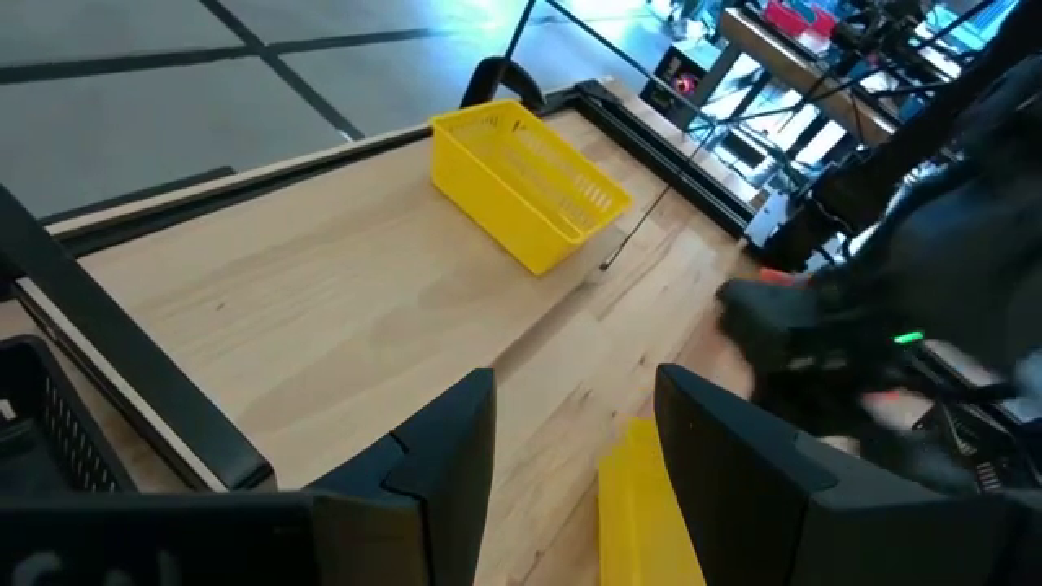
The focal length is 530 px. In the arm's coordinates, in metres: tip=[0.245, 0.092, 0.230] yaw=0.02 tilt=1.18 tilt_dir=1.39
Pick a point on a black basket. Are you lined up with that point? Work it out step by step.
Black basket: pixel (59, 458)
Spot straight below the gripper: below the picture
Offset right in the picture ≈ -0.155 m
Offset up in the picture ≈ 0.060 m
Picture right, in the arm's axes = (cos(yaw), sin(yaw)) = (cos(0.02), sin(0.02)) = (1.000, 0.020)
Picture up, in the arm's axes = (-sin(yaw), cos(yaw)) = (-0.020, 1.000)
Move = offset right * picture right + offset up * picture up = -0.155 * (1.000, 0.020) + 0.060 * (-0.020, 1.000) = (-0.156, 0.057) m
Goal = tip + move = (0.245, 0.092) + (-0.156, 0.057) = (0.089, 0.149) m
Length of the move = sqrt((-0.156)^2 + 0.057^2) = 0.166 m
Lined up (within 0.02 m)? 0.166 >= 0.02, so no
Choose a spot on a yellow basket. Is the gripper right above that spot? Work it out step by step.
Yellow basket: pixel (494, 139)
Spot straight below the gripper: below the picture
Offset right in the picture ≈ 0.033 m
Offset up in the picture ≈ 0.411 m
Picture right, in the arm's axes = (cos(yaw), sin(yaw)) = (cos(0.02), sin(0.02)) = (1.000, 0.020)
Picture up, in the arm's axes = (-sin(yaw), cos(yaw)) = (-0.020, 1.000)
Move = offset right * picture right + offset up * picture up = 0.033 * (1.000, 0.020) + 0.411 * (-0.020, 1.000) = (0.025, 0.412) m
Goal = tip + move = (0.245, 0.092) + (0.025, 0.412) = (0.270, 0.504) m
Length of the move = sqrt(0.025^2 + 0.412^2) = 0.413 m
Lined up (within 0.02 m)? 0.413 >= 0.02, so no
